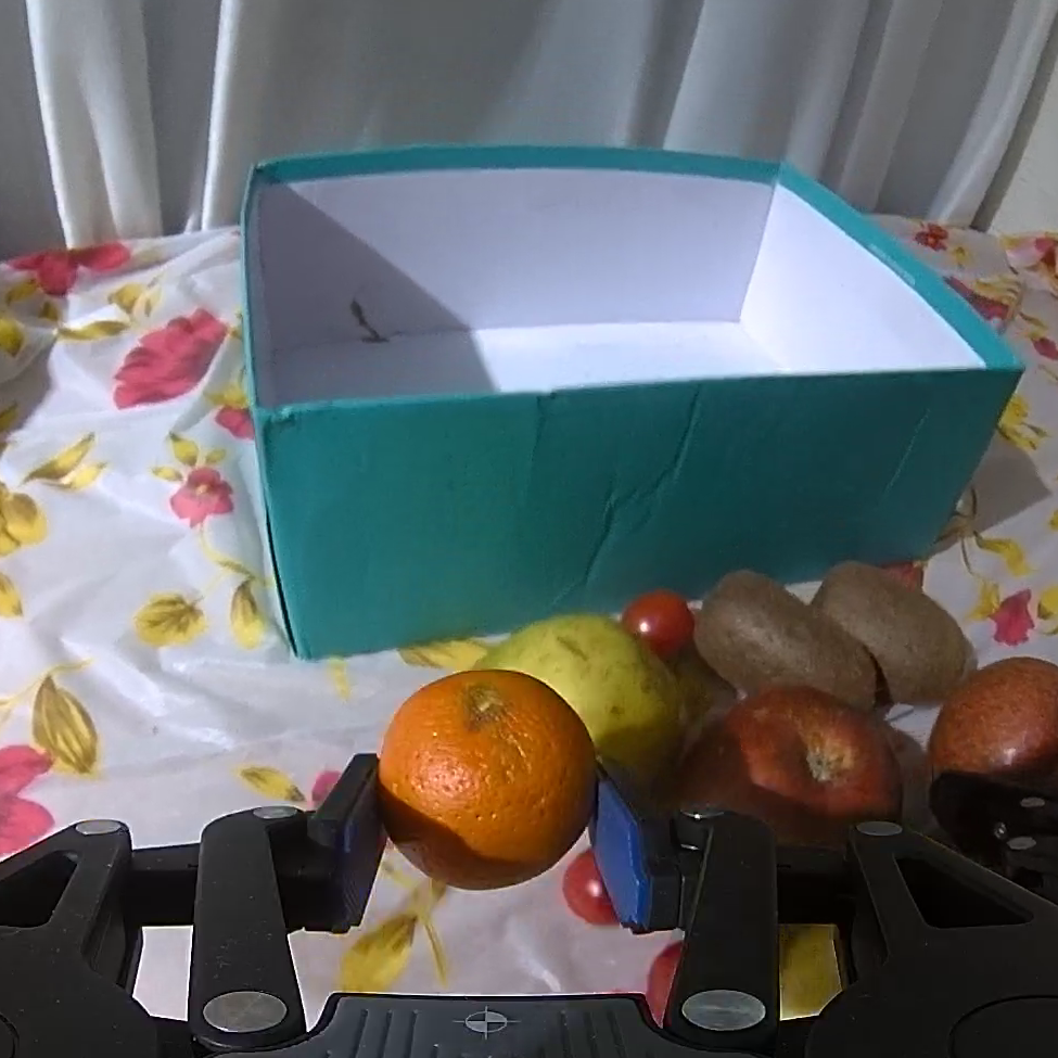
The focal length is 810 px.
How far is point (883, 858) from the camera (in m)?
0.084
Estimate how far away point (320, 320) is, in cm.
40.5
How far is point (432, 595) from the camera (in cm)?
26.8
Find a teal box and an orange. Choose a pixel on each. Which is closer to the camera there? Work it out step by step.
Teal box: pixel (754, 413), depth ≈ 23.8 cm
Orange: pixel (483, 756), depth ≈ 12.5 cm
Comparison: 12.5 < 23.8
Closer to the camera: orange
